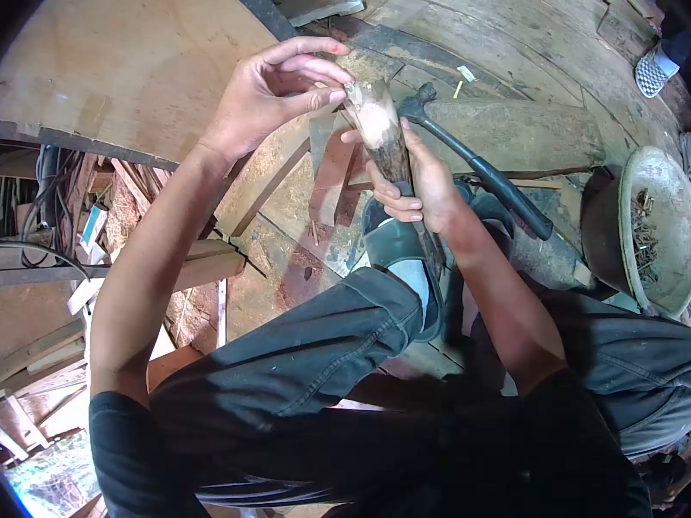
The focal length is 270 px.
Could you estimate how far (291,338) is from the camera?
11.54 inches

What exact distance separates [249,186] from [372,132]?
389 mm

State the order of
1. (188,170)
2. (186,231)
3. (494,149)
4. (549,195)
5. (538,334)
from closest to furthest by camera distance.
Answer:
(188,170), (186,231), (538,334), (494,149), (549,195)

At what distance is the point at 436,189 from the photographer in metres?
0.25

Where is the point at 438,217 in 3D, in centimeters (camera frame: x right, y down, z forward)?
(10.0, -4.5, 27.5)

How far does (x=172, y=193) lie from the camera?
178 millimetres

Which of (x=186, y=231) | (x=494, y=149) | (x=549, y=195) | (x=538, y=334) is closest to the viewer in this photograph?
(x=186, y=231)

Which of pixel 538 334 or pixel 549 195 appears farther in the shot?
pixel 549 195

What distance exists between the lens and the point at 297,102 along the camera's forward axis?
7.53 inches

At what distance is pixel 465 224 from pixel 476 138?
0.21 m

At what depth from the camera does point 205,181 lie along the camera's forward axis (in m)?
0.20

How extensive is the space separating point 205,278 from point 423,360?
1.518 feet

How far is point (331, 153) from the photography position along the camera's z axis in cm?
41.6

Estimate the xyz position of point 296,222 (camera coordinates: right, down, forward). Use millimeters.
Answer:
(-103, -76, 553)

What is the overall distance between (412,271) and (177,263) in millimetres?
324

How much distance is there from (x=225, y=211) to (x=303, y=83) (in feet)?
1.37

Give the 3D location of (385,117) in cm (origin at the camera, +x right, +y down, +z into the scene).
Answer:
(3.5, -13.1, 21.8)

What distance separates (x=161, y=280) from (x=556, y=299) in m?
0.48

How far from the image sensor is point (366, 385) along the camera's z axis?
52.6 cm

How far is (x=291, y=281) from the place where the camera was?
0.56 meters

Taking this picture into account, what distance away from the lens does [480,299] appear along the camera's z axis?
0.900 ft

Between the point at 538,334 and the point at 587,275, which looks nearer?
the point at 538,334
